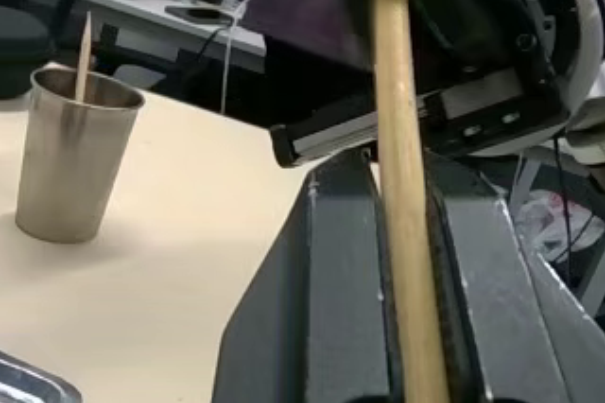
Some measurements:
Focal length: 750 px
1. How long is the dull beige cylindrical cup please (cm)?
Roughly 10.3cm.
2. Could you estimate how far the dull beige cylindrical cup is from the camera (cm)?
Roughly 40.7cm.
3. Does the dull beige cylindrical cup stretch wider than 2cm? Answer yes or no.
Yes.
